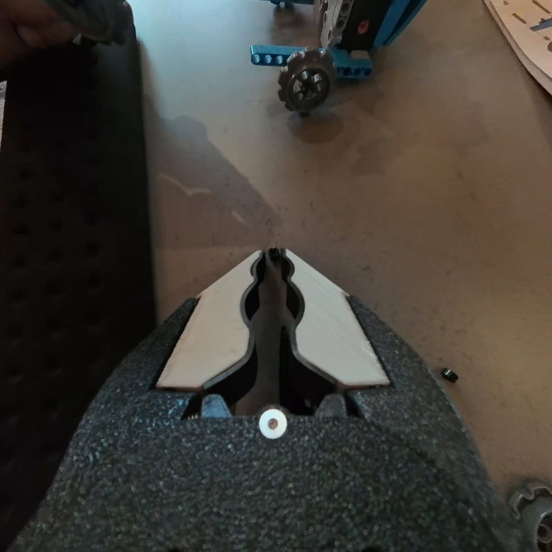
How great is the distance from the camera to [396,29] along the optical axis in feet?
0.525

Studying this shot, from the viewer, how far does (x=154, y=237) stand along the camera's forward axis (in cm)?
16.6

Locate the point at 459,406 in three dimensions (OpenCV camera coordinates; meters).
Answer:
(0.104, 0.074, 0.131)

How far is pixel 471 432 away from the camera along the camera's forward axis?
128mm

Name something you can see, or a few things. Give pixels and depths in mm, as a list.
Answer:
- tiny black pin (272,251): 157 mm

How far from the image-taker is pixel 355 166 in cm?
16.6

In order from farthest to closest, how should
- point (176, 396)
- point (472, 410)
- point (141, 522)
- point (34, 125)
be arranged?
point (34, 125), point (472, 410), point (176, 396), point (141, 522)

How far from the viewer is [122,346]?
0.443 ft

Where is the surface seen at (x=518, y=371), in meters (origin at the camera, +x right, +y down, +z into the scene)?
(0.138, 0.055, 0.132)

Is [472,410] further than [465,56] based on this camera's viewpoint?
No

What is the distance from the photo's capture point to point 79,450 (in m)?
0.051

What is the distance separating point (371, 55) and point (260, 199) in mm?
148

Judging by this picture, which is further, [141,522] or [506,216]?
[506,216]

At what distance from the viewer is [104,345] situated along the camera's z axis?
134mm

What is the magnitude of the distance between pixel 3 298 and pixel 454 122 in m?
0.320

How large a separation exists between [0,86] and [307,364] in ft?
1.056

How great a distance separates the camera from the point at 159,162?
178 mm

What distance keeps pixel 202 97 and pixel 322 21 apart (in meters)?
0.108
